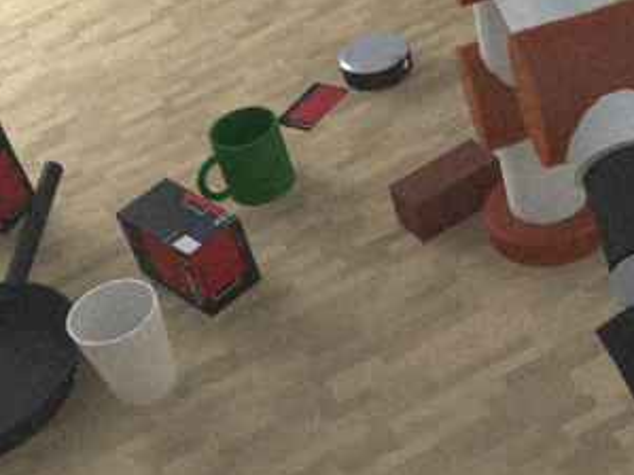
In camera coordinates, the card @ (312,107) has a depth of 5 feet.
The camera is separated from the mug @ (253,164) by 5 feet.
The cup @ (130,357) and the mug @ (253,164) are 1 foot apart.
Taking depth into account, the point at (238,177) and the point at (160,376) are 1 foot apart.
